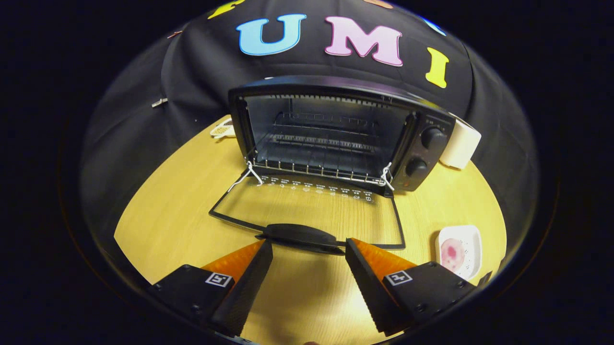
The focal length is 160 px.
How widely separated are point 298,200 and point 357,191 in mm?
107

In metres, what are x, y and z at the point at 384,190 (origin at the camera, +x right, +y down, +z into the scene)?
(0.134, 0.024, 0.262)

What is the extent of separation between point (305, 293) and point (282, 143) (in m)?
0.316

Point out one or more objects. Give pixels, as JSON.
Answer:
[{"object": "round pink food", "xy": [452, 254]}, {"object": "wire rack", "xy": [316, 165]}, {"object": "door handle", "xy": [300, 235]}, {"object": "white square plate", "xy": [472, 239]}, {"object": "black metal toaster oven", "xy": [336, 129]}]

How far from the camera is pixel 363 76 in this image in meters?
0.541

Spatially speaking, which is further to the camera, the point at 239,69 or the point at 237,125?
the point at 239,69

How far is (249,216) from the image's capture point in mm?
232

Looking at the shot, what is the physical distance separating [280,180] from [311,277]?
0.198 metres

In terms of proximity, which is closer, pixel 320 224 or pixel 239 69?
pixel 320 224

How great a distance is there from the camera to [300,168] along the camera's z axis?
0.271 metres

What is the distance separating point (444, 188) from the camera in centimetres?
28.1

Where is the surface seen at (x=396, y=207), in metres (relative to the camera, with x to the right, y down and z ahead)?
(0.154, 0.059, 0.248)

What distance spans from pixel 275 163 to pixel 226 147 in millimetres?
218

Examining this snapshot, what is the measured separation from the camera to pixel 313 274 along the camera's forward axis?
166mm

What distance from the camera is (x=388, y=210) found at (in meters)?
0.244

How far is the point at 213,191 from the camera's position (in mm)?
267

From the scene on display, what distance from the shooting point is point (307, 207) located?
249 mm

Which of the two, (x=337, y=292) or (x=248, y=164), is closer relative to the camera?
(x=337, y=292)
